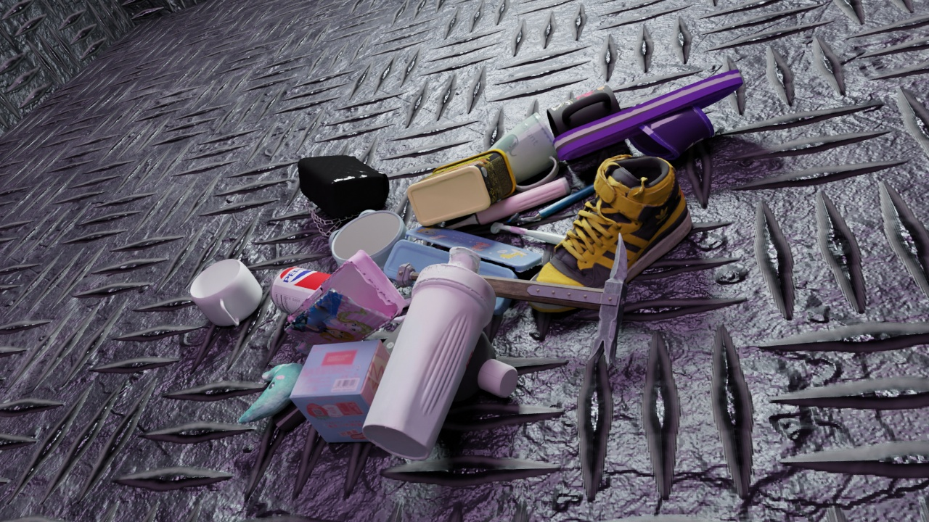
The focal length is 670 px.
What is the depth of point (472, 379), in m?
0.76
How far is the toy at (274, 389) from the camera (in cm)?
85.5
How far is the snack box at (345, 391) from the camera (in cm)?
76.9
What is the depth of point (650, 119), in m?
0.91
